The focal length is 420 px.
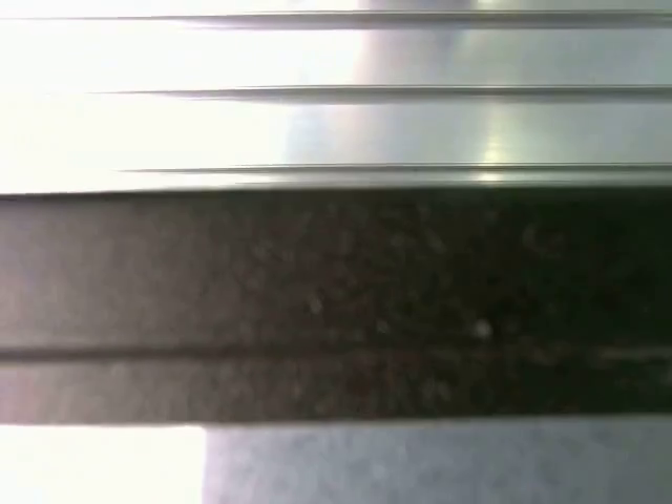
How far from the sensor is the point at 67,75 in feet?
0.68

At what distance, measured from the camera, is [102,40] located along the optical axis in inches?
8.12

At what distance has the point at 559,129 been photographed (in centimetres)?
20.8

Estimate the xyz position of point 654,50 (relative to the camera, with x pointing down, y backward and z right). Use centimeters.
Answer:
(-10.3, -20.6, 15.9)

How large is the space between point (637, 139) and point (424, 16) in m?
0.12

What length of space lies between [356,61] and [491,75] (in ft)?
0.22

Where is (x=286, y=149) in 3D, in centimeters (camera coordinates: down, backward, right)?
(-5.4, -20.9, -2.5)

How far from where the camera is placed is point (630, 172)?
0.21 meters

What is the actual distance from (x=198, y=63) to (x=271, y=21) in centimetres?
4.2

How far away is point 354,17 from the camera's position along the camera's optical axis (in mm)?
207

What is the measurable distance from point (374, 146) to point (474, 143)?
1.98 inches

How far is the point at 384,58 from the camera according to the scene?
20.6 cm

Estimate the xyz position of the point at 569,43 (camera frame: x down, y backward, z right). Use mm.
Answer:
(-108, -207, 118)

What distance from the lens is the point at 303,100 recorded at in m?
0.21

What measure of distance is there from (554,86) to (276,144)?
0.14m

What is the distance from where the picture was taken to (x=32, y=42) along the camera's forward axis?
0.21 m

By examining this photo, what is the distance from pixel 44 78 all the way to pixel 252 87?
105 millimetres

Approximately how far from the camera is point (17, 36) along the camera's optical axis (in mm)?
205
